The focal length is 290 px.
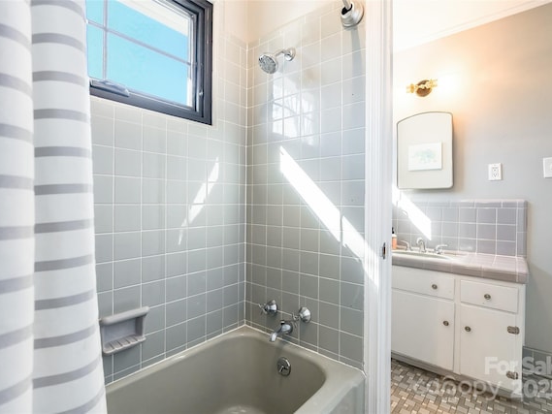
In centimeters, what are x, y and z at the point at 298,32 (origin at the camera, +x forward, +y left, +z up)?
(145, -11, 88)

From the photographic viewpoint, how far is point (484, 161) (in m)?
2.15

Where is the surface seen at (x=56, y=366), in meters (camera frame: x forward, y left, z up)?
(0.33, 0.25, -0.18)

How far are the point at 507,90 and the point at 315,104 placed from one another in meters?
1.65

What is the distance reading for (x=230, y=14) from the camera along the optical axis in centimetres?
156

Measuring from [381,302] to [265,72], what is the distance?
1.28 metres

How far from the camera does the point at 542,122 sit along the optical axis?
6.38ft

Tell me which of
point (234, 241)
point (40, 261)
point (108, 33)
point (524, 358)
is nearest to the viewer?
point (40, 261)

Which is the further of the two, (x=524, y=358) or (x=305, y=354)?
(x=524, y=358)

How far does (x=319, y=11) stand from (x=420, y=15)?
124 centimetres

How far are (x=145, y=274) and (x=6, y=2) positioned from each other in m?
1.09

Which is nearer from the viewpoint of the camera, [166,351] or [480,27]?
[166,351]

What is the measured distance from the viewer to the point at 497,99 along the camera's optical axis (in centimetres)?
210

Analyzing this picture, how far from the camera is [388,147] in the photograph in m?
1.22

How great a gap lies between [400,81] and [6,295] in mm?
2889

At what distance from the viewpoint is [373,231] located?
121cm

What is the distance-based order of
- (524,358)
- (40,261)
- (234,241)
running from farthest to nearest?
1. (524,358)
2. (234,241)
3. (40,261)

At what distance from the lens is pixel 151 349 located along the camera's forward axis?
125 cm

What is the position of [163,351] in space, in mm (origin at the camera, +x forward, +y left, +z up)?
(1296, 511, -655)

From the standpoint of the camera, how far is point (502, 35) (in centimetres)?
208

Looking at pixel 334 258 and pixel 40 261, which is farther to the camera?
pixel 334 258

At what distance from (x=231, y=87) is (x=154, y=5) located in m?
0.49

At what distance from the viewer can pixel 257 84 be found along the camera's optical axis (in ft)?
5.28
